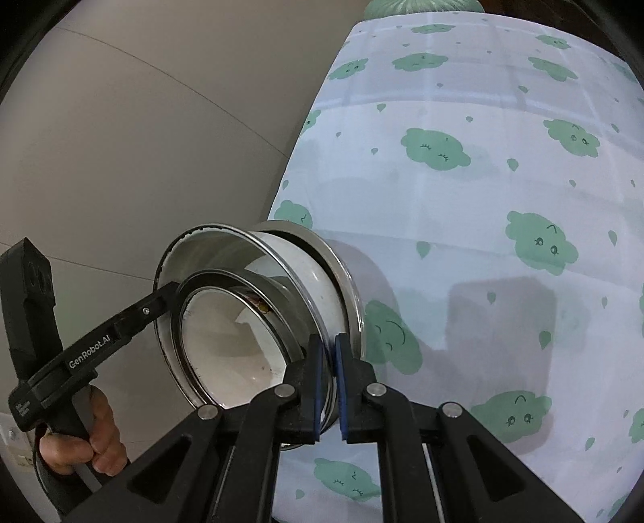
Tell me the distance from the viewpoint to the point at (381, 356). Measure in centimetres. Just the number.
18.6
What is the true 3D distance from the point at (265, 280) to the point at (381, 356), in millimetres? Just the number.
111
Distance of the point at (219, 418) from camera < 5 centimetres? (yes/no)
No.
